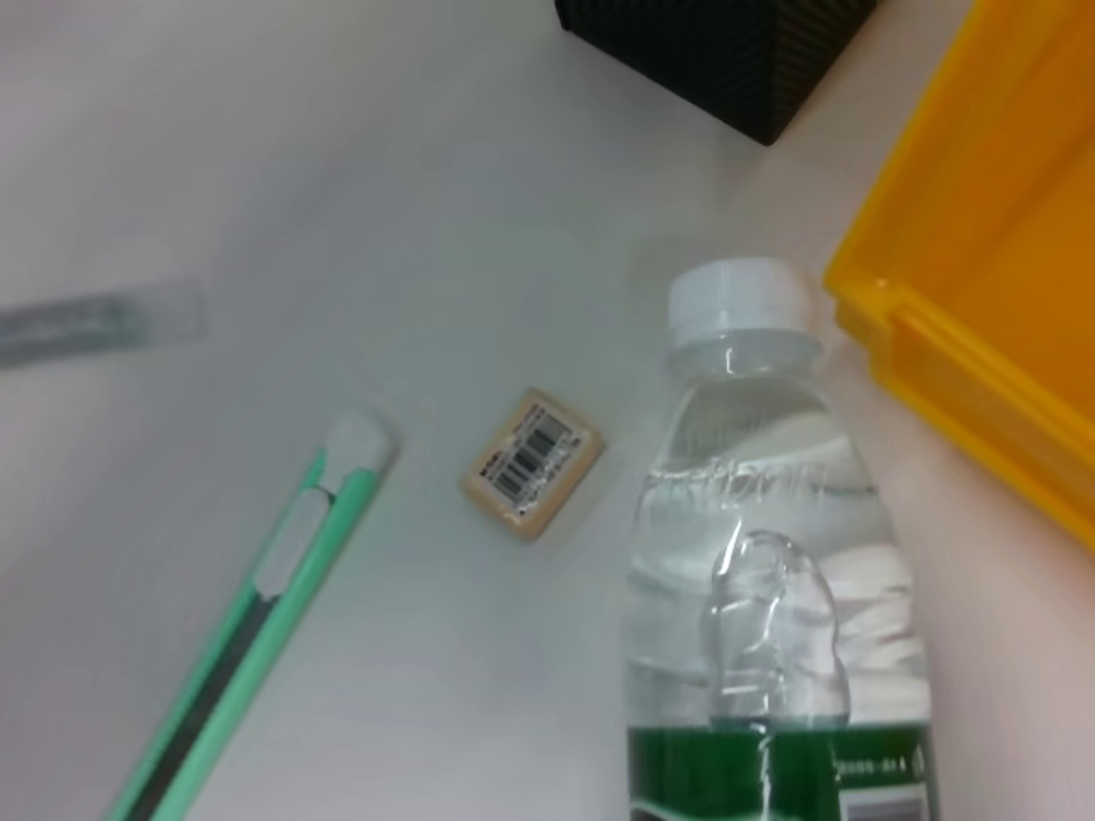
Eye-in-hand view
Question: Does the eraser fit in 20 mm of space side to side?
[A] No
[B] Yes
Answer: A

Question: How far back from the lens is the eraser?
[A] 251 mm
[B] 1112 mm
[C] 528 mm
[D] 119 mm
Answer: A

